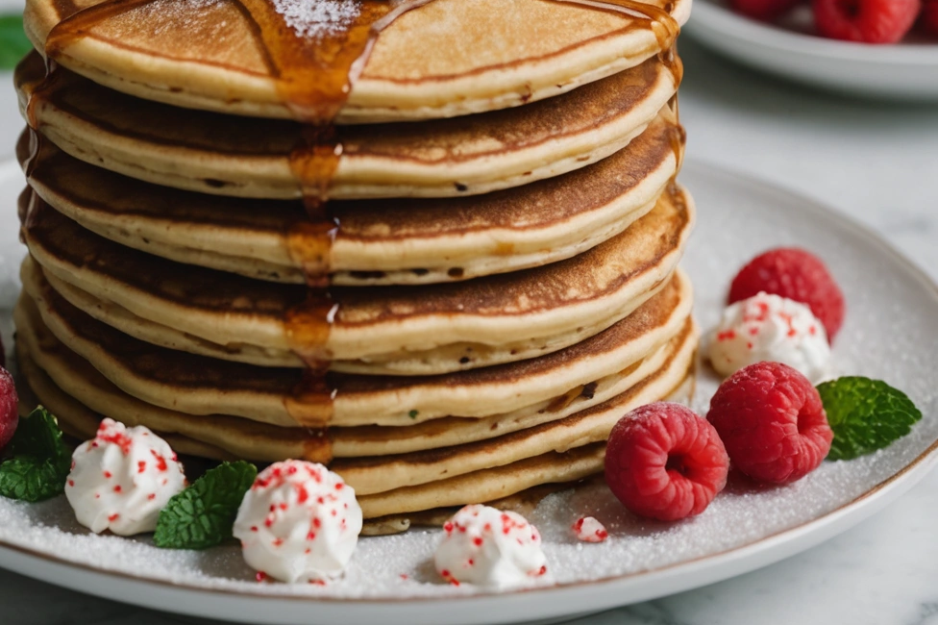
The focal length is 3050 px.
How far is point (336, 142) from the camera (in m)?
0.500
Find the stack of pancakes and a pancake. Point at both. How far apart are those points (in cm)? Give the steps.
Stack of pancakes: at (357, 212), depth ≈ 50.4 cm
Pancake: at (352, 393), depth ≈ 50.7 cm
Difference across the image ≈ 3.0 cm
Depth difference = 50.7 - 50.4 = 0.3 cm
Total distance = √(difference across the image² + depth difference²) = √(3.0² + 0.3²) = 3.0 cm
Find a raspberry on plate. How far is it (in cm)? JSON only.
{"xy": [771, 423], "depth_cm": 51.6}
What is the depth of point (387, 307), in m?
0.504
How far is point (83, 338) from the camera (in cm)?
53.0
